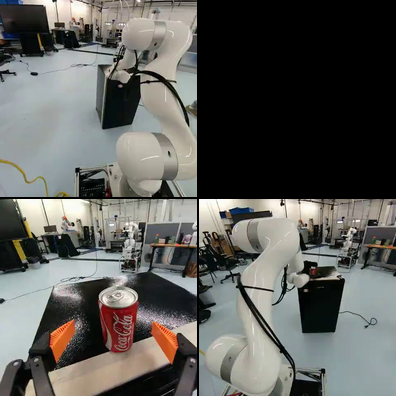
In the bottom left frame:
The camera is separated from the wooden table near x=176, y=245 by 2.18m.
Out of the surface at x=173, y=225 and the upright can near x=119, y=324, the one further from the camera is the surface at x=173, y=225.
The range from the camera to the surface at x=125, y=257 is 2.75m.
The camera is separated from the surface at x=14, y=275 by 3.31m.
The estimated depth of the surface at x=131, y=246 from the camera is 2.50m.
